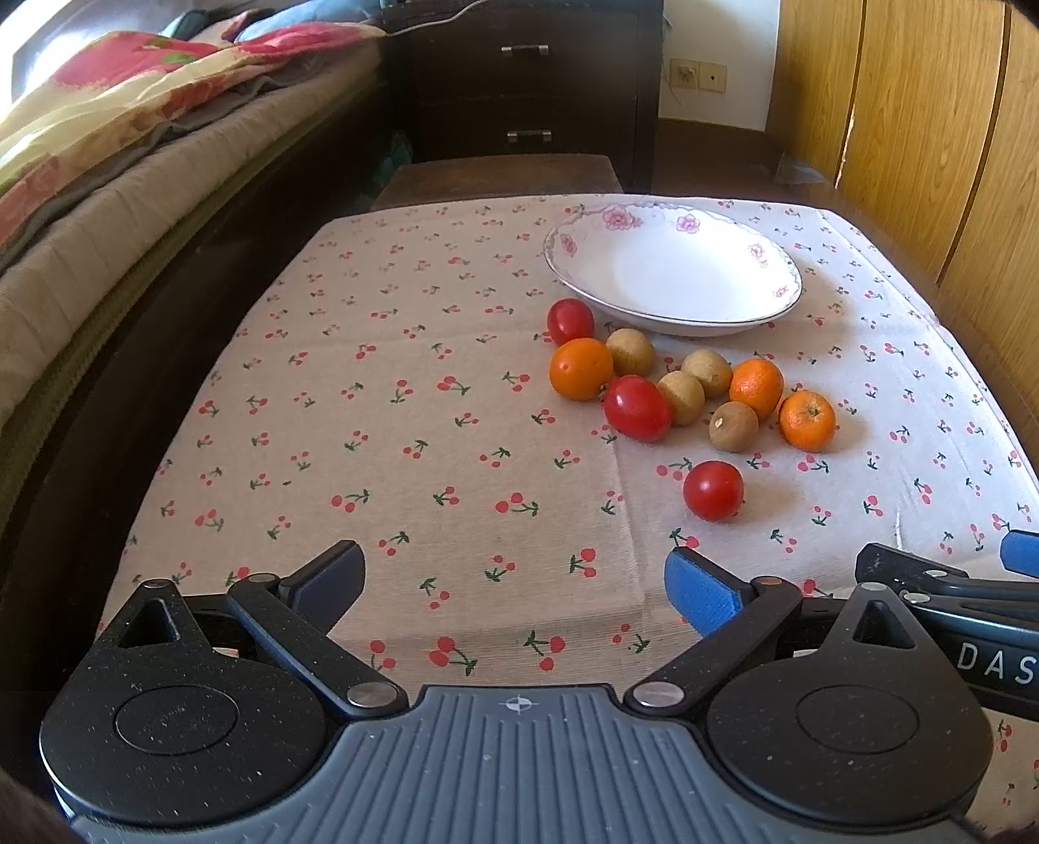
So how far is the white flowered bowl seen at x=665, y=268 from the tomato seen at x=636, y=408? Report lengths in m. A rough figure will do.
0.17 metres.

I'd like to know the width of the tomato seen at x=636, y=408. Report lengths in m. A rough figure will do.
0.04 metres.

how far away is the cherry-print cloth seen at x=380, y=402 from the dark dresser seen at x=517, y=74
Report lengths in m. A rough figure will do.
0.88 metres.

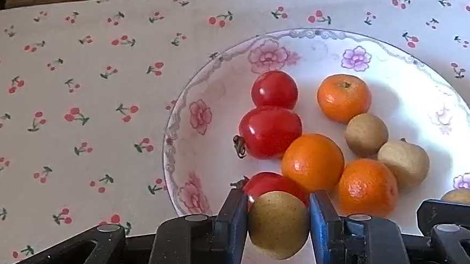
So how far is the cherry-print cloth seen at x=30, y=140 from the white floral plate seen at x=420, y=108? Report lengths in m. A rough figure will do.
0.26 metres.

I'd like to know the width of the tan round fruit seen at x=279, y=223. Report lengths in m. A rough figure will do.
0.02 metres.

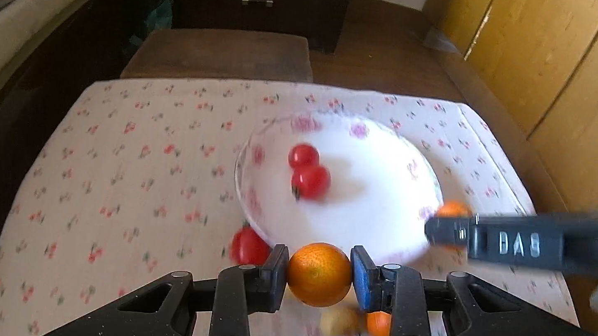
So how far is the red tomato seen at x=309, y=183 from the red fruit seen at x=247, y=246? Report lengths in m. A rough figure will do.
0.08 metres.

I'd like to know the width of the red tomato seen at x=309, y=183. Report lengths in m. A rough figure will do.
0.03 metres.

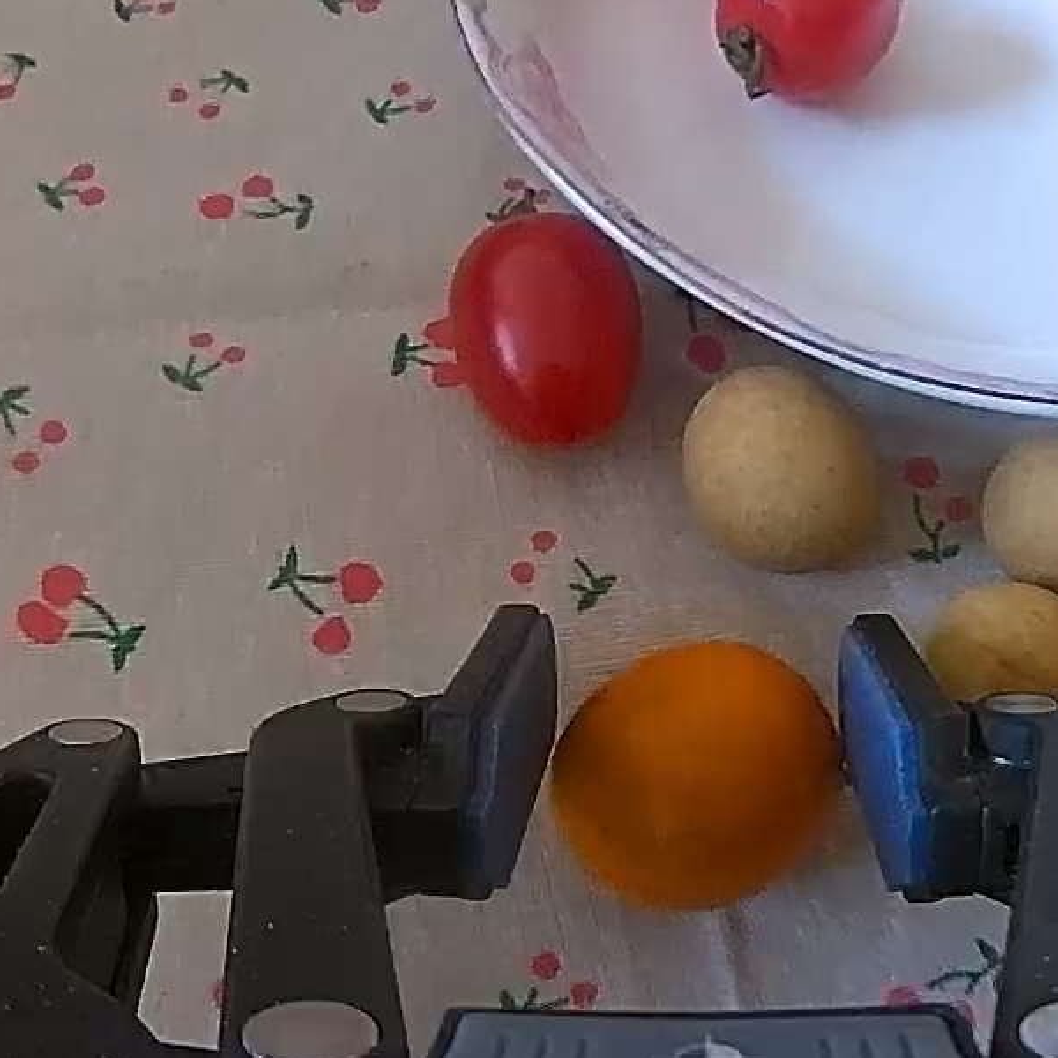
So how far is the tomato seen at x=538, y=298 from the orange seen at x=695, y=776? Report lengths in m. A rough figure will do.
0.08 metres.

